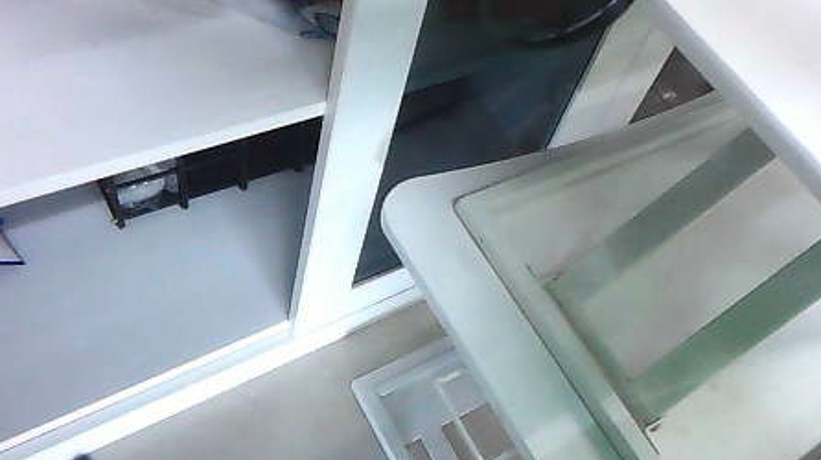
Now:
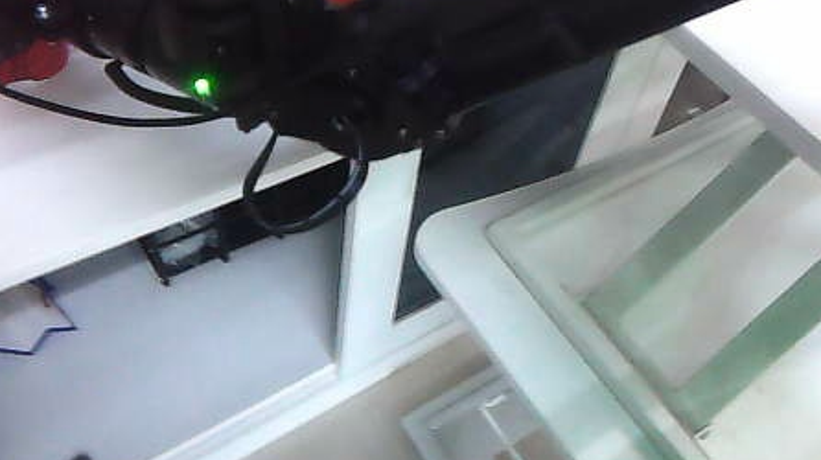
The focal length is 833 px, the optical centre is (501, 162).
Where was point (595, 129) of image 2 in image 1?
[573, 111]
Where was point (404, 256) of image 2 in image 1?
[369, 221]
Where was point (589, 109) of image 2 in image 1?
[571, 89]
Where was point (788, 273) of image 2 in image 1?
[754, 273]
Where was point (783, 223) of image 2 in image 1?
[753, 222]
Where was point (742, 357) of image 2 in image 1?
[701, 354]
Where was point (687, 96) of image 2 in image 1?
[670, 84]
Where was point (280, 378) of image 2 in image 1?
[232, 331]
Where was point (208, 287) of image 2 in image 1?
[164, 234]
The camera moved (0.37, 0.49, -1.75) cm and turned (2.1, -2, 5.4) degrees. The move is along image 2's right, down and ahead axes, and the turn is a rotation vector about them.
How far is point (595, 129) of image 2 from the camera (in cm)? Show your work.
In image 1: (573, 111)
Lens distortion: small
Corrected for the turn = (573, 111) rotated by (-2.1, 2, -5.4) degrees = (599, 133)
Disparity in x = 599 - 595 = 4 px, too small to triangulate
Depth by eye ≈ 99.3 cm
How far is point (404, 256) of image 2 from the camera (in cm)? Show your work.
In image 1: (369, 221)
Lens distortion: small
Corrected for the turn = (369, 221) rotated by (-2.1, 2, -5.4) degrees = (406, 262)
Disparity in y = 262 - 256 = 6 px, too small to triangulate
Depth by eye ≈ 92.2 cm
